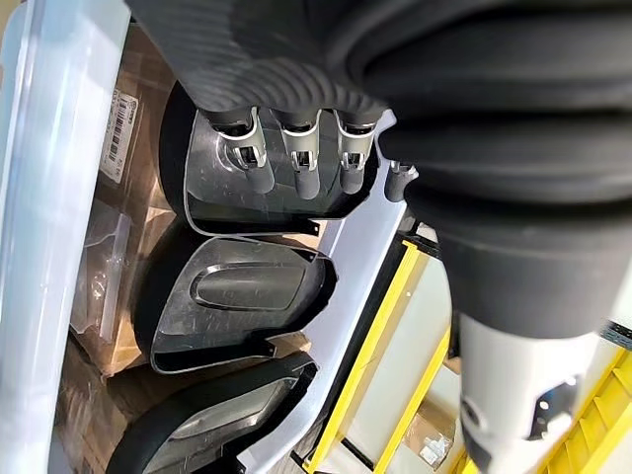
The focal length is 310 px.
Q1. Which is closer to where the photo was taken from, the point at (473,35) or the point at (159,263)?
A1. The point at (473,35).

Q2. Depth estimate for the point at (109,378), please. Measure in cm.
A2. 30.2 centimetres.

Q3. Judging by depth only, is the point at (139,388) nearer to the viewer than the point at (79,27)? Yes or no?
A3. No.

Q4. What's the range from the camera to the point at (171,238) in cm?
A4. 26.3 centimetres.

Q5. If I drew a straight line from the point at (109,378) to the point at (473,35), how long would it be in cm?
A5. 37.8 centimetres.

